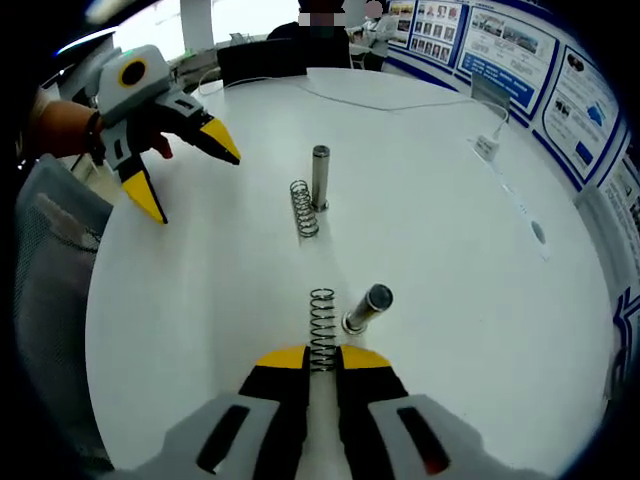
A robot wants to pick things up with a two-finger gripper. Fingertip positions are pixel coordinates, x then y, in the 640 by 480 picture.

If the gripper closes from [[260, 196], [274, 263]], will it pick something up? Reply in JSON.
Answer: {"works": false, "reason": "misses"}

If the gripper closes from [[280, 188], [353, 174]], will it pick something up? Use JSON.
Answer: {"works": true}

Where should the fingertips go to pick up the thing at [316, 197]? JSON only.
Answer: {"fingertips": [[298, 176], [340, 177]]}

